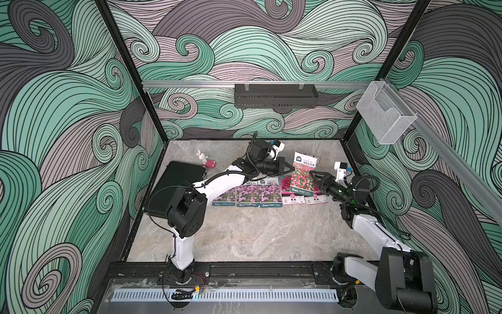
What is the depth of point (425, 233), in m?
0.726
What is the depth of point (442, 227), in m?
0.663
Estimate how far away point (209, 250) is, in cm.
81.2
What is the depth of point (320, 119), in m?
1.164
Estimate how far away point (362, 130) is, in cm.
110.3
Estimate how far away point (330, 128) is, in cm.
122.7
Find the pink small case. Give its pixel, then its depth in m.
(209, 163), 1.102 m
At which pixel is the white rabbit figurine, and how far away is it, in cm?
(202, 156), 104.7 cm
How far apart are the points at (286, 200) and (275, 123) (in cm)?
48.9
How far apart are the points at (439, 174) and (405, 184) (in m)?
0.155
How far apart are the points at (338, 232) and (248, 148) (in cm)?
57.9
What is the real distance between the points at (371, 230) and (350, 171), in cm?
27.1
